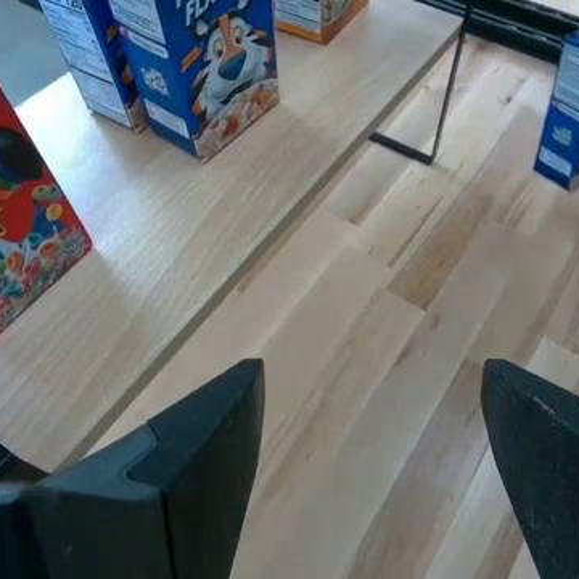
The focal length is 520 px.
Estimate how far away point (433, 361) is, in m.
0.402
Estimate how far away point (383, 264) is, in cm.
45.0
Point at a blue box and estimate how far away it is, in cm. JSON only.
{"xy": [198, 41], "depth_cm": 25.2}
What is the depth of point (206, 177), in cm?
30.0
